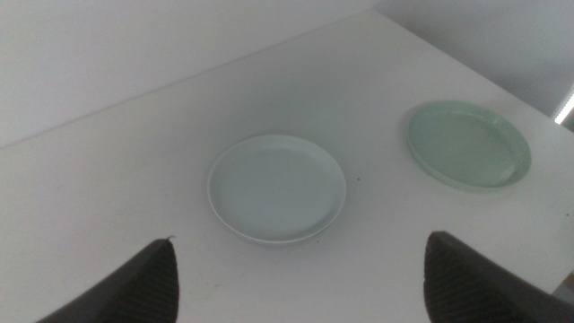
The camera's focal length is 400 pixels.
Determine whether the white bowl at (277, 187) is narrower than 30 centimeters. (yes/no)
yes

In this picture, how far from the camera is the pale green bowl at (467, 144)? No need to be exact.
The z-distance from the camera to the pale green bowl at (467, 144) is 64 centimeters.

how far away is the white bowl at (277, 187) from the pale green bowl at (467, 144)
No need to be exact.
Taking depth into account, the pale green bowl at (467, 144) and the white bowl at (277, 187) are 31 centimeters apart.

